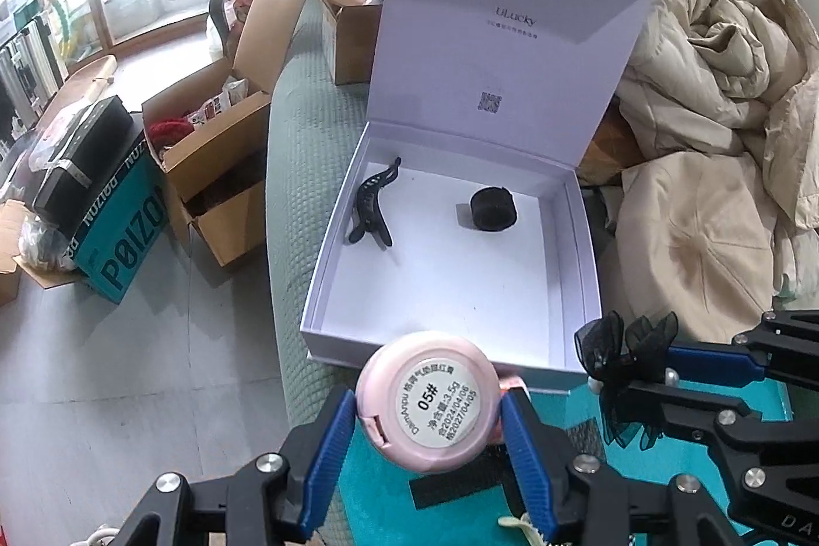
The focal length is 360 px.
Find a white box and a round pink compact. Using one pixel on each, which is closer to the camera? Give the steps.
White box: at (513, 20), depth ≈ 22.0 cm
Round pink compact: at (428, 388), depth ≈ 11.6 cm
Comparison: 11.6 < 22.0
Closer: round pink compact
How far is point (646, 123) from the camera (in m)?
0.30
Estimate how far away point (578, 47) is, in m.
0.23
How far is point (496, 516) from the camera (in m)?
0.24
